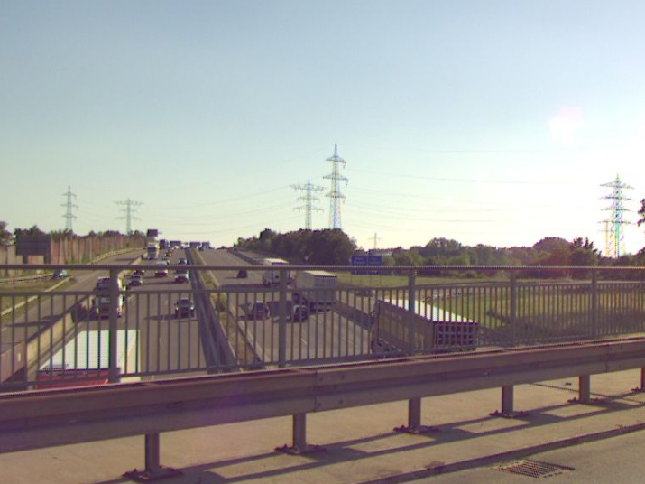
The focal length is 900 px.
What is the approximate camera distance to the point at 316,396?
6669 millimetres

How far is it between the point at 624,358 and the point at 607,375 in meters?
1.99

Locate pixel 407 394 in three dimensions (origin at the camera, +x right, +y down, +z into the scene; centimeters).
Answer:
(72, 120, 732)

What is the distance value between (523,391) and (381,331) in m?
2.76

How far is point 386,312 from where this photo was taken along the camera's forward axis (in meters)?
12.3

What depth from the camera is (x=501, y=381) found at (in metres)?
8.08

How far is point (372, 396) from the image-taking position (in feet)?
23.1

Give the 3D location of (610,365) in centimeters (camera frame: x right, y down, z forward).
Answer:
(301, 123, 927)

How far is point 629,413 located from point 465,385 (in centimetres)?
209

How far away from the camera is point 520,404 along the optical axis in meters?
9.19

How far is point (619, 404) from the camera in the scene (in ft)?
30.5

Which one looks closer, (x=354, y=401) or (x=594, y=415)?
(x=354, y=401)

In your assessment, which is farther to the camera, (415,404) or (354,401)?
(415,404)

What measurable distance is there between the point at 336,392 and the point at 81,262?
3726 millimetres

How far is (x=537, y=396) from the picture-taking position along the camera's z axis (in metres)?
9.67

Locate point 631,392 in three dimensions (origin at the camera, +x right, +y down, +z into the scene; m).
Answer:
(3.52, 1.64, 10.10)

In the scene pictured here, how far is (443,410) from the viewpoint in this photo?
8755 mm

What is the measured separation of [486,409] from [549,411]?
0.61 m

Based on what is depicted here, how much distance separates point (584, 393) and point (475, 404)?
147 cm

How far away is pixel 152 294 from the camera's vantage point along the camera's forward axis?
9979 millimetres
